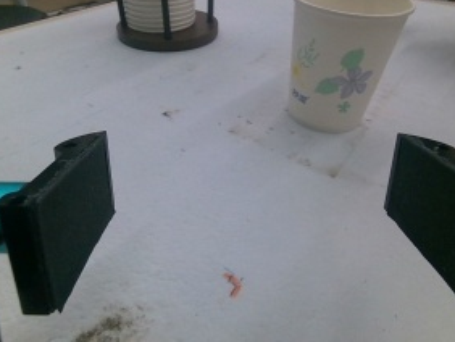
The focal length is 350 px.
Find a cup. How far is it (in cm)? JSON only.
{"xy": [352, 15], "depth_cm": 18.5}
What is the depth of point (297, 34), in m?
0.215
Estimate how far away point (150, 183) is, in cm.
19.2
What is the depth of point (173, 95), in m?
0.269
